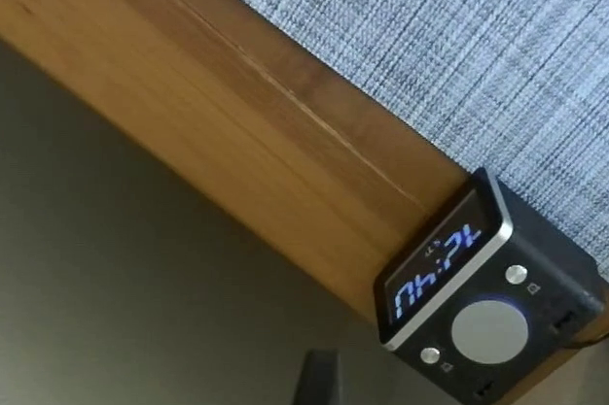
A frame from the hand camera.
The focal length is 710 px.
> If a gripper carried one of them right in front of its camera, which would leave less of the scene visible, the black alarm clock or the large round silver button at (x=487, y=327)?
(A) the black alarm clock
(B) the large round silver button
A
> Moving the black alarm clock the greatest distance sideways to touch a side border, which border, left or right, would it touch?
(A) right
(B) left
B
